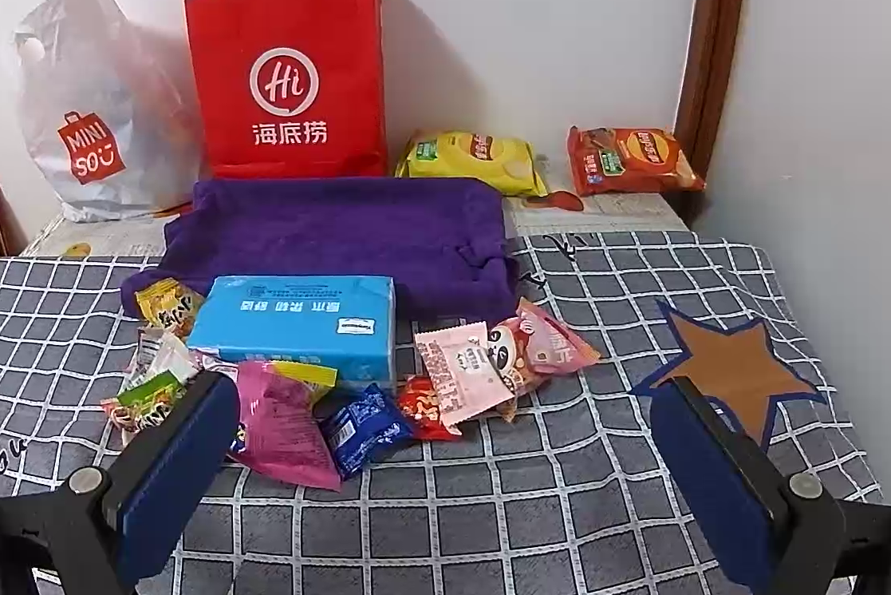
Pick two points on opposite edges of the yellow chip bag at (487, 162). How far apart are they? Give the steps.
Real size: about 16.7 cm
Edge pixels: (408, 149), (537, 171)
Size in the image = sqrt((537 - 408)^2 + (171 - 149)^2) = 131 px
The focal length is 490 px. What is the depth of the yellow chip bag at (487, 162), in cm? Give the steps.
Distance from the camera = focal length * real size / size in the image = 490 * 16.7 / 131 = 62.5 cm
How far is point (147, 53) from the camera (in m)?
0.510
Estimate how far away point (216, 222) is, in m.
0.528
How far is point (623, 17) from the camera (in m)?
0.621
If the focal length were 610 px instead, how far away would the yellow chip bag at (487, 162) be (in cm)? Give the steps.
Distance from the camera = focal length * real size / size in the image = 610 * 16.7 / 131 = 77.8 cm
